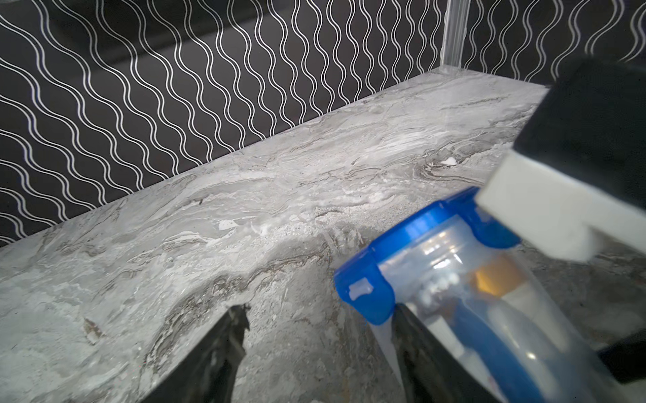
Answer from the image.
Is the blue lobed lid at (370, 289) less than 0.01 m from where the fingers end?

no

